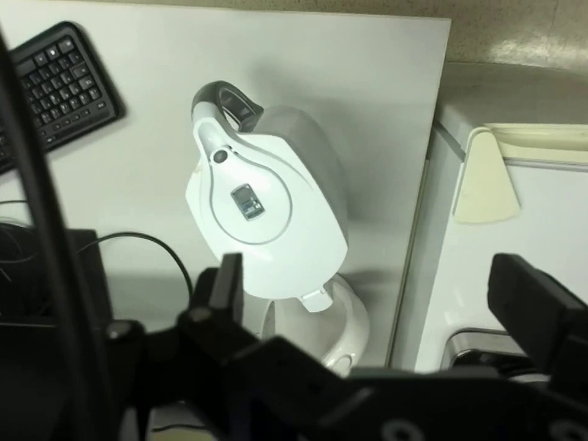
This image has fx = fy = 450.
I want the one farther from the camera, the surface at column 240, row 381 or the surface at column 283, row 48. From the camera's viewpoint, the farther of the surface at column 240, row 381 and the surface at column 283, row 48 is the surface at column 283, row 48.
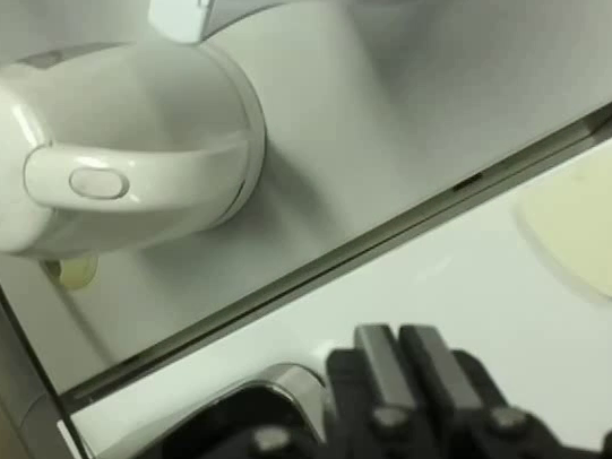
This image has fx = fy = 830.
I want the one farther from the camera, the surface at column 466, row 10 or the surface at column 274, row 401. From the camera's viewpoint, the farther of the surface at column 466, row 10 and the surface at column 274, row 401 is the surface at column 466, row 10.
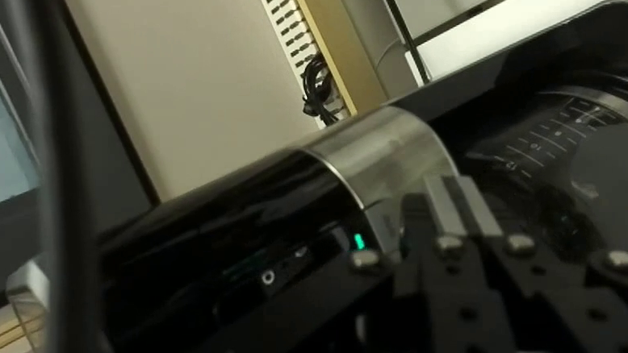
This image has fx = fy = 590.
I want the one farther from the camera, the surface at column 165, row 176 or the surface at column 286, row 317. From the camera's viewpoint, the farther of the surface at column 165, row 176 and the surface at column 286, row 317 is the surface at column 165, row 176.
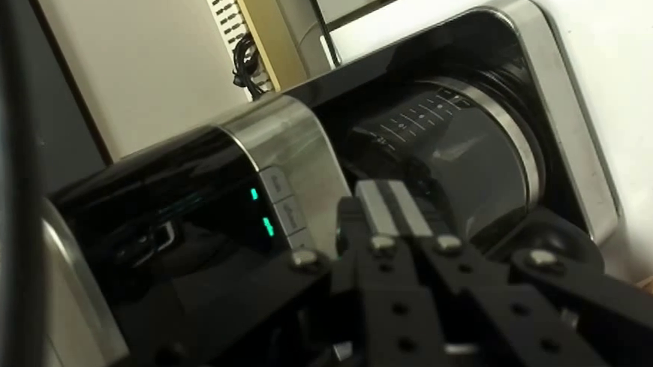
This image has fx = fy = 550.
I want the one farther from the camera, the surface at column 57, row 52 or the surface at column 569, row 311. From the camera's viewpoint, the farther of the surface at column 57, row 52 and the surface at column 569, row 311 is the surface at column 57, row 52.
